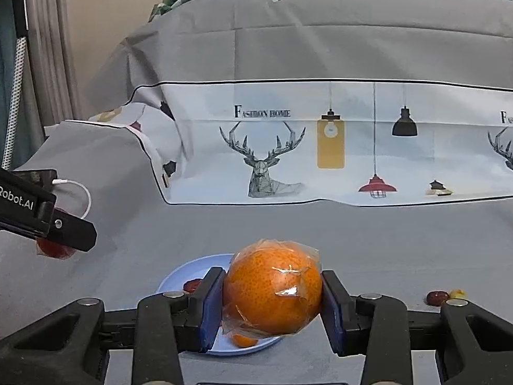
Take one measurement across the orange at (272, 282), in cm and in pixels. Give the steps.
True size ≈ 3.3 cm
Edge pixels: (272, 240), (272, 336)
Apparent size = 336 - 240 = 96 px
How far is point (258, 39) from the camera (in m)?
0.84
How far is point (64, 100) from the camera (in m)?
1.09
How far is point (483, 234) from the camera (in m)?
0.63
